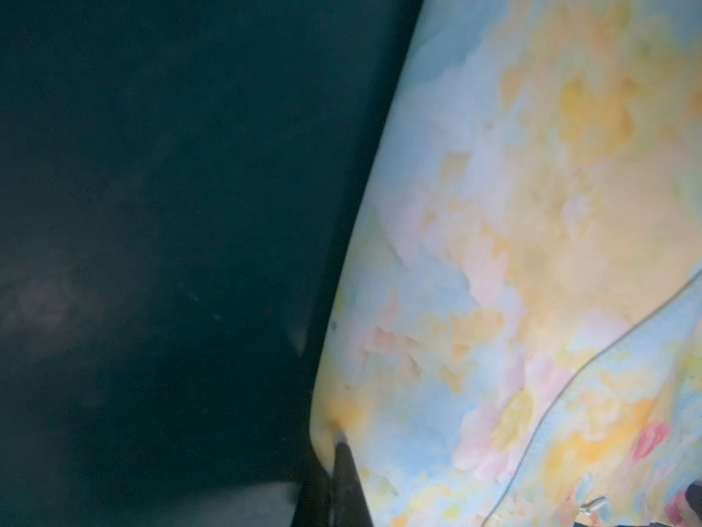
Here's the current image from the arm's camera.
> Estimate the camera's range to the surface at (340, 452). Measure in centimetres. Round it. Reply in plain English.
About 8 centimeters.
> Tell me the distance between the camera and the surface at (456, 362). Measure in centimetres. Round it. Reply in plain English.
Roughly 9 centimeters from the viewpoint.
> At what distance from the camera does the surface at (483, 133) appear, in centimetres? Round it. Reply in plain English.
The surface at (483, 133) sits about 8 centimeters away.
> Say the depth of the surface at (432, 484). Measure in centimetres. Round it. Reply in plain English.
The surface at (432, 484) sits about 10 centimeters away.
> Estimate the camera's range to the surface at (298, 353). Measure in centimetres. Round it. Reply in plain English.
Roughly 8 centimeters from the viewpoint.
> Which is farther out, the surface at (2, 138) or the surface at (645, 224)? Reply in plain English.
I think the surface at (645, 224).
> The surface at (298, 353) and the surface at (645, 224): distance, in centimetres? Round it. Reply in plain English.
Roughly 12 centimeters in a straight line.
